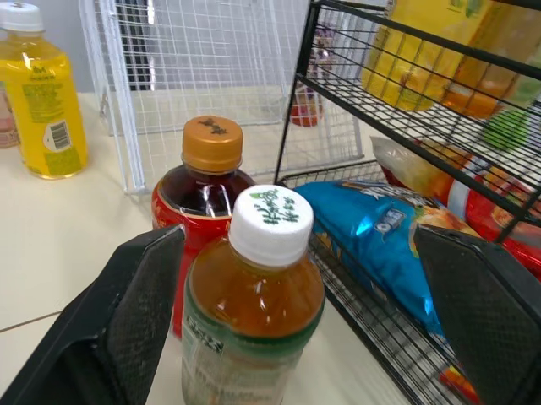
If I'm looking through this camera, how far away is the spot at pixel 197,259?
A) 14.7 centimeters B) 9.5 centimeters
A) 14.7 centimeters
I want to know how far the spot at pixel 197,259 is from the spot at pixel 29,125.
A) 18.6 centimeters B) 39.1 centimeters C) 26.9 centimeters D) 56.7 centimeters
C) 26.9 centimeters
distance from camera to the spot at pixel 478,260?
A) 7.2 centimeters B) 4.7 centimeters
A) 7.2 centimeters
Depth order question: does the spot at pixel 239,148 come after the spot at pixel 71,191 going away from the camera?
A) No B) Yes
A) No
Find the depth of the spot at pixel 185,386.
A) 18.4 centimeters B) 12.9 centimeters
A) 18.4 centimeters
